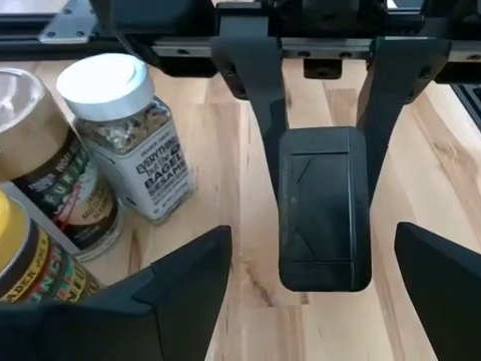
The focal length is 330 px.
how should u move the fingers to reach the tan-lidded jar at (25, 151) (side, height, depth)
130 mm left; 19 mm up; 46 mm forward
Where do I need to move, side to side and up and down, to be pointing at the white-lidded jar at (125, 126)?
96 mm left; 25 mm up
Along the gripper's axis, how far is the white-lidded jar at (125, 126) ahead of the jaws?
74 mm
